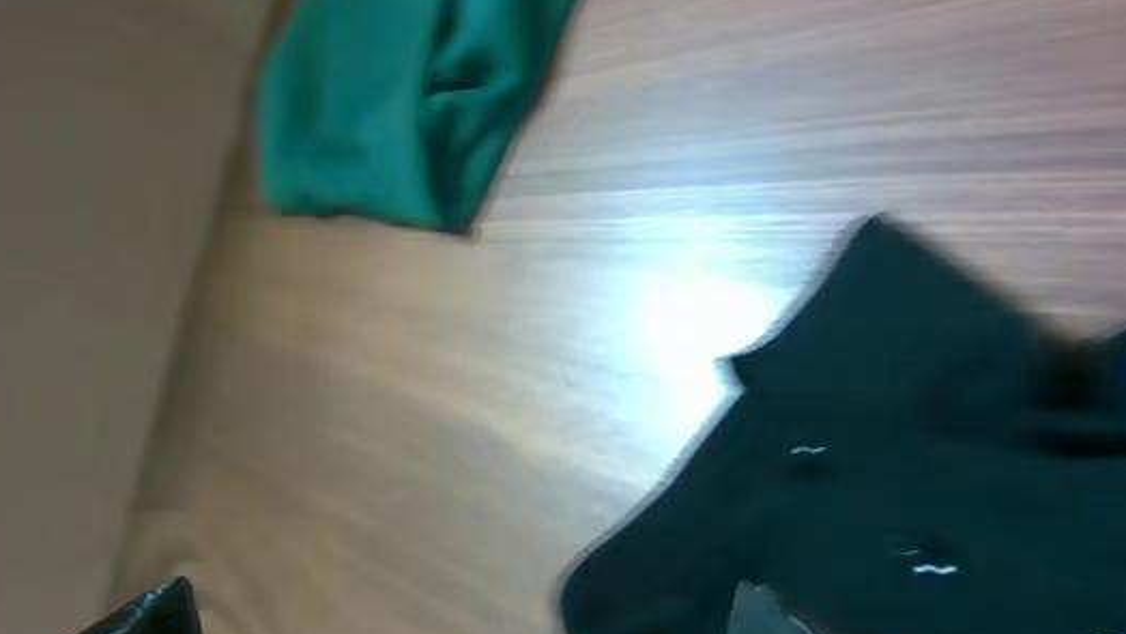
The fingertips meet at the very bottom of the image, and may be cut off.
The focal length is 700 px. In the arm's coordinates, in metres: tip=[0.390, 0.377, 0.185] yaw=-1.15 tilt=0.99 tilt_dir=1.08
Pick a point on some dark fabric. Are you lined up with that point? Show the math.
Dark fabric: at (944, 443)
Spot straight below the gripper: (880, 590)
Gap right in the picture ≈ 0.026 m
Gap up in the picture ≈ 0.045 m
Picture right, in the arm's axes = (cos(yaw), sin(yaw)) = (cos(-1.15), sin(-1.15)) = (0.408, -0.913)
Picture up, in the arm's axes = (-sin(yaw), cos(yaw)) = (0.913, 0.408)
Move = gap right × picture right + gap up × picture up = 0.026 × (0.408, -0.913) + 0.045 × (0.913, 0.408) = (0.052, -0.005) m
Target = tip + move = (0.390, 0.377) + (0.052, -0.005) = (0.442, 0.372) m
Length of the move = √(0.052² + (-0.005)²) = 0.052 m
Lined up (within 0.02 m)? 0.052 ≥ 0.02, so no
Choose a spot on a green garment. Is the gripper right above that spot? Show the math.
Green garment: at (413, 52)
Spot straight below the gripper: (880, 590)
Gap right in the picture ≈ -0.197 m
Gap up in the picture ≈ 0.303 m
Picture right, in the arm's axes = (cos(yaw), sin(yaw)) = (cos(-1.15), sin(-1.15)) = (0.408, -0.913)
Picture up, in the arm's axes = (-sin(yaw), cos(yaw)) = (0.913, 0.408)
Move = gap right × picture right + gap up × picture up = -0.197 × (0.408, -0.913) + 0.303 × (0.913, 0.408) = (0.196, 0.303) m
Target = tip + move = (0.390, 0.377) + (0.196, 0.303) = (0.586, 0.680) m
Length of the move = √(0.196² + 0.303²) = 0.361 m
Lined up (within 0.02 m)? 0.361 ≥ 0.02, so no
